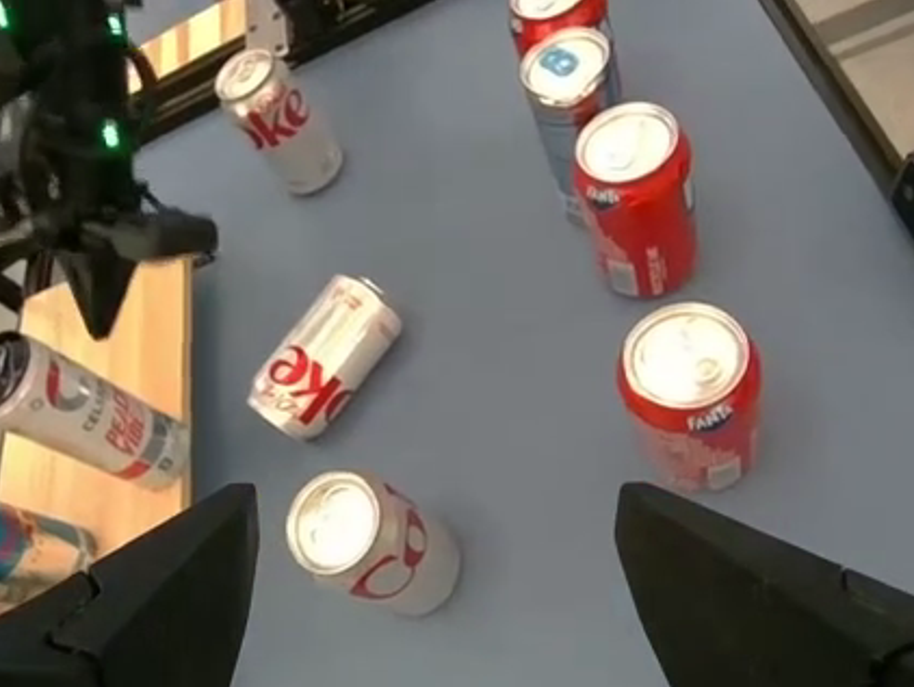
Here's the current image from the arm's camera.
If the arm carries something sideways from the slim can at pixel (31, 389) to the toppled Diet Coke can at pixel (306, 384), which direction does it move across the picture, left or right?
Right
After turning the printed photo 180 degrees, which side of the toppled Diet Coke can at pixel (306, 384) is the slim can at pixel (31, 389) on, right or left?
Right
